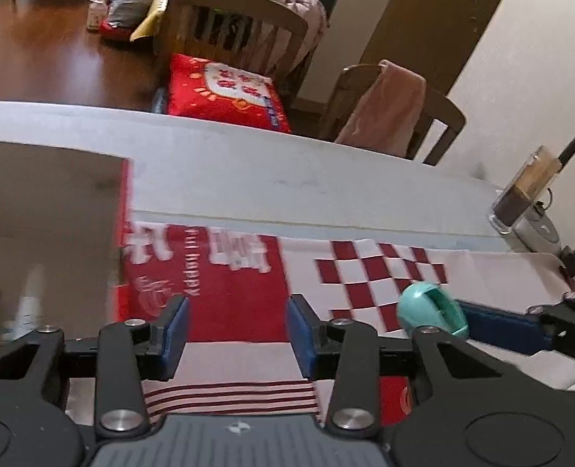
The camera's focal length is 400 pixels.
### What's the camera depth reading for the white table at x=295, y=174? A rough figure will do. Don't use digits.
Twenty-one inches.

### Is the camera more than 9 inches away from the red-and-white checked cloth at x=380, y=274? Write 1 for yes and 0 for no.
1

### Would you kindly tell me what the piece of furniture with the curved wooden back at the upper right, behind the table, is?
It is a wooden chair.

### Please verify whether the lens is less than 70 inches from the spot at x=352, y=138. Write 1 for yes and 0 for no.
1

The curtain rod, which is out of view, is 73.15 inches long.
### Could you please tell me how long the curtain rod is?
The curtain rod is 73.15 inches long.

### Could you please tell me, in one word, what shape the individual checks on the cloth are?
Square

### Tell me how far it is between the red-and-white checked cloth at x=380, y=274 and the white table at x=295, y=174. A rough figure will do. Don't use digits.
Seven inches.

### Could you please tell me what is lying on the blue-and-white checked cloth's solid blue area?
The cloth is red and white, not blue.

